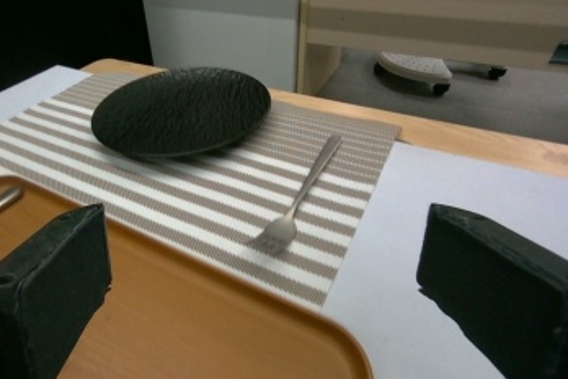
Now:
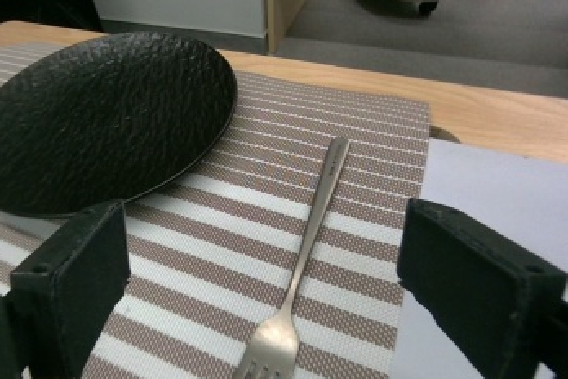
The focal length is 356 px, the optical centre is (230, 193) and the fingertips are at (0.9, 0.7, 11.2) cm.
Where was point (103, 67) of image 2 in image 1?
[180, 87]
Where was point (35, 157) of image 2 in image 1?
[135, 131]
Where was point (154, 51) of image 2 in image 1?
[216, 79]
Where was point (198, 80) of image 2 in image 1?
[245, 98]
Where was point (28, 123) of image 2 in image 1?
[130, 113]
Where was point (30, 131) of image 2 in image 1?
[131, 117]
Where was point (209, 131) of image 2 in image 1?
[251, 124]
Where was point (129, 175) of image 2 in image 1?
[198, 143]
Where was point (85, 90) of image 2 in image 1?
[168, 99]
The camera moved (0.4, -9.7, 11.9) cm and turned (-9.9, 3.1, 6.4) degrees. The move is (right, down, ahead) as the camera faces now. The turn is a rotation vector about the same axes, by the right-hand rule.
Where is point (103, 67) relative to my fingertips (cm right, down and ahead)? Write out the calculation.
In image 1: (180, 87)
Lens distortion: small
With the camera's turn undone = (180, 87) rotated by (9.9, -3.1, -6.4) degrees = (140, 22)
Disparity in y = 22 - 67 = -45 px
Pixels from centre = 22 - 193 = -171 px
Depth = (focal length * move down - pixels from centre * move ahead) / disparity = (356 * (-9.7) - (-171) * 11.9) / (-45) = (-3453.2 - (-2034.9)) / (-45) = -1418.3 / (-45) = 31.5 cm
Right of the camera ~ -11.4 cm
Down from the camera ~ -11.3 cm
From the fingertips = (right, down, depth) - fingertips = (-11.4, -11.3, 31.5) - (0.9, 0.7, 11.2) = (-12.3, -12.0, 20.3) cm
Between the fingers? no
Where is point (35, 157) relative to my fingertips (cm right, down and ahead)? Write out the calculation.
In image 1: (135, 131)
Lens distortion: small
With the camera's turn undone = (135, 131) rotated by (9.9, -3.1, -6.4) degrees = (99, 76)
Disparity in y = 76 - 157 = -81 px
Pixels from centre = 76 - 193 = -117 px
Depth = (focal length * move down - pixels from centre * move ahead) / disparity = (356 * (-9.7) - (-117) * 11.9) / (-81) = (-3453.2 - (-1392.3)) / (-81) = -2060.9 / (-81) = 25.4 cm
Right of the camera ~ -14.1 cm
Down from the camera ~ -2.6 cm
From the fingertips = (right, down, depth) - fingertips = (-14.1, -2.6, 25.4) - (0.9, 0.7, 11.2) = (-15.0, -3.3, 14.2) cm
Between the fingers? no
